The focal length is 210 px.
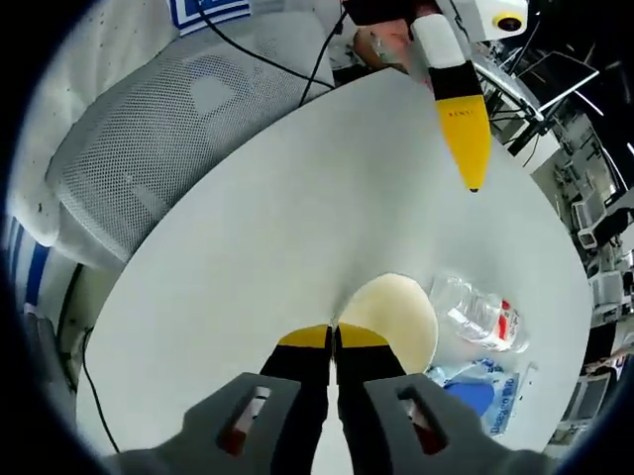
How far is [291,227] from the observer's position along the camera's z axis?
208 mm

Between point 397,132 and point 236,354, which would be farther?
point 397,132

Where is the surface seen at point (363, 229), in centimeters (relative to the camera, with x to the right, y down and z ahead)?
(3.5, -0.1, 21.9)

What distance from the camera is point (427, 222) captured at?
234 millimetres

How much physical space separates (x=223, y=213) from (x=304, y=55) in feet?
0.894

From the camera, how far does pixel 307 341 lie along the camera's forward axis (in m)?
0.086

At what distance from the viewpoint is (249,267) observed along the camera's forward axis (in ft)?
0.612

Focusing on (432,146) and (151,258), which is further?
(432,146)

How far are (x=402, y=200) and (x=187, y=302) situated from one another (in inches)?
10.39

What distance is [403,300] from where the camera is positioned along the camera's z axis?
0.118 meters

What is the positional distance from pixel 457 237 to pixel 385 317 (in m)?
0.181

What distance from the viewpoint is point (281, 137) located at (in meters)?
0.254

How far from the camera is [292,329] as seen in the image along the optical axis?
171 mm

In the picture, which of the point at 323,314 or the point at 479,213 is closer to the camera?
the point at 323,314

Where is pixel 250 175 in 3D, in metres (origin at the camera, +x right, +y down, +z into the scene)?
(-0.092, -0.063, 0.225)

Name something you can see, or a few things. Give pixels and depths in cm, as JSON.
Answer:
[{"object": "cream disc", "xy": [401, 317], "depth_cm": 11.5}]

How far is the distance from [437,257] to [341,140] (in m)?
0.194

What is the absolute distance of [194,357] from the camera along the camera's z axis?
14.2 cm
